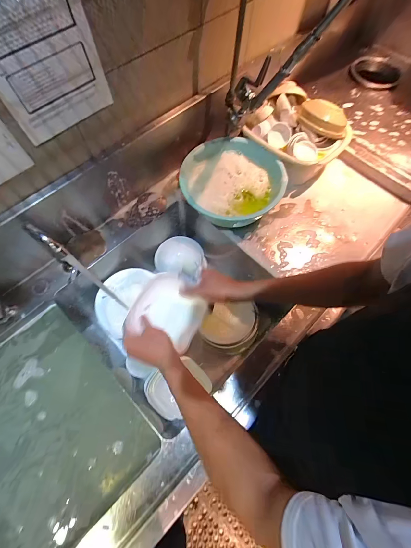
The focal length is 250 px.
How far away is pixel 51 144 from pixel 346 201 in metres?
0.90

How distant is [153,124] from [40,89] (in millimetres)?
333

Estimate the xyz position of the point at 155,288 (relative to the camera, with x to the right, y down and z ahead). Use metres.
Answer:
(-0.110, 0.033, 0.557)

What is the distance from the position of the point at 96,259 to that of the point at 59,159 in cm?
28.4

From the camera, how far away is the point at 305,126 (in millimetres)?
782

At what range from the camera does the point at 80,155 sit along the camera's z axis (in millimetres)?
635

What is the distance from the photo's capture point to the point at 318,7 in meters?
0.98

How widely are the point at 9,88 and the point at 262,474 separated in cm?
74.3

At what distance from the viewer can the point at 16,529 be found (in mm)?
577

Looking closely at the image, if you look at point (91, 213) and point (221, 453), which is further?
point (91, 213)

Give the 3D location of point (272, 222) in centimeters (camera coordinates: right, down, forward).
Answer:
(22.3, -17.3, 83.9)

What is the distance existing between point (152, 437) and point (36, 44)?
34.66 inches

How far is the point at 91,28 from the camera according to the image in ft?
1.59

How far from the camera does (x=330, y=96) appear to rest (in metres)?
1.06

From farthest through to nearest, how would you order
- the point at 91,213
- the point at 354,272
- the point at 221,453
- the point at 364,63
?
the point at 364,63, the point at 91,213, the point at 354,272, the point at 221,453

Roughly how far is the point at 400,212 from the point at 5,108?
110.9 cm

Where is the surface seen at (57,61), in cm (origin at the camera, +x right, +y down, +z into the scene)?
(-28.2, -40.5, 47.9)

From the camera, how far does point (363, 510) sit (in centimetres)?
18.8

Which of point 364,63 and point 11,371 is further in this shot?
point 364,63

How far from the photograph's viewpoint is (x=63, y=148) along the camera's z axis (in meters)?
0.59

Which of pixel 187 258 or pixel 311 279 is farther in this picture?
pixel 187 258

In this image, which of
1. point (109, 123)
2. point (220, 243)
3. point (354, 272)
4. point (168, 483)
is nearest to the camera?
point (354, 272)

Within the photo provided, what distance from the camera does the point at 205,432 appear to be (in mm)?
366
